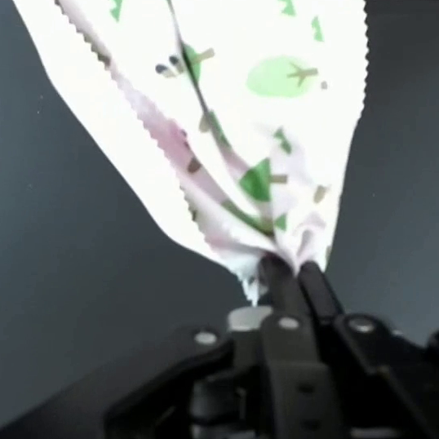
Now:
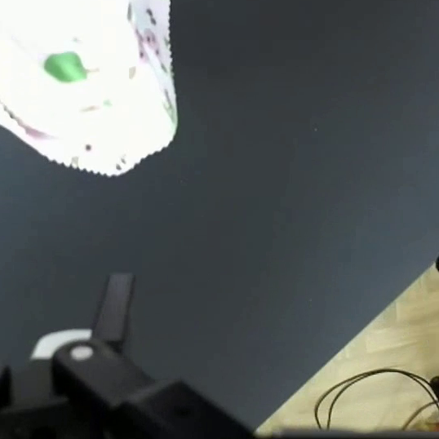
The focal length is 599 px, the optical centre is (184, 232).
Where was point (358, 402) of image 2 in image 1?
hidden
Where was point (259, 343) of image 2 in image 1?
hidden
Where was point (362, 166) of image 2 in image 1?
[418, 226]
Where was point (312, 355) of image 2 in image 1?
hidden
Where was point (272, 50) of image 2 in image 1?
hidden
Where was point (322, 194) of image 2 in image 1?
[380, 253]
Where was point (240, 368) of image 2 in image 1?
hidden
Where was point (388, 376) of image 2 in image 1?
hidden
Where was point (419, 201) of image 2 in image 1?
out of view
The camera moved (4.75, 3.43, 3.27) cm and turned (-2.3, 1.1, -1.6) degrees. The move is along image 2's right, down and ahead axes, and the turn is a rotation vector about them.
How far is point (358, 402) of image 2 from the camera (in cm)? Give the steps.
Same point in image 1: hidden, so can't triangulate
Depth ≈ 189.1 cm
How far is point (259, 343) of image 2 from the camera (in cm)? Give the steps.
Same point in image 1: hidden, so can't triangulate
Depth ≈ 60.0 cm
